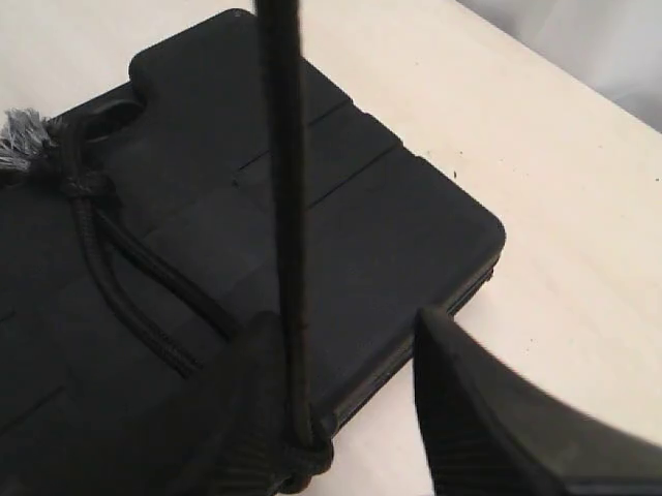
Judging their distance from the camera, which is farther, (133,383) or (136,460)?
(133,383)

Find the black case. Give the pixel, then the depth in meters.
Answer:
(398,221), 0.234 meters

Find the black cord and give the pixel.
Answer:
[287, 154]

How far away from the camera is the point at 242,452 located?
0.07 m

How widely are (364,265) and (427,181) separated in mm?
57

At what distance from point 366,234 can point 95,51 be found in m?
0.27

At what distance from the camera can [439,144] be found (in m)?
0.35

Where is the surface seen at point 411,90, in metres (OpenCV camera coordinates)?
(0.060, -0.100, 0.376)

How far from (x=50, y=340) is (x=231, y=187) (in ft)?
0.31

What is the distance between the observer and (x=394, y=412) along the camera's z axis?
0.830 ft

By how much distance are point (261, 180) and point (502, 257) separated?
157 mm

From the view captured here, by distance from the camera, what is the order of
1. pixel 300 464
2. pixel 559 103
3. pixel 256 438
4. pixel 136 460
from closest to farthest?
pixel 136 460
pixel 256 438
pixel 300 464
pixel 559 103

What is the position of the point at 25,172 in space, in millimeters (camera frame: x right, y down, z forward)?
(-138, -25, 232)

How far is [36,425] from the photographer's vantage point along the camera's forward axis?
17.9 centimetres

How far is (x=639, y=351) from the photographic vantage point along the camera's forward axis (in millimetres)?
285

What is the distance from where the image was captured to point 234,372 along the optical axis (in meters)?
0.09

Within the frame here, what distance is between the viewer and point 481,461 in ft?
0.23

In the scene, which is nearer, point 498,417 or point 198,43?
point 498,417

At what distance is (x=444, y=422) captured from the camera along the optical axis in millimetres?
92
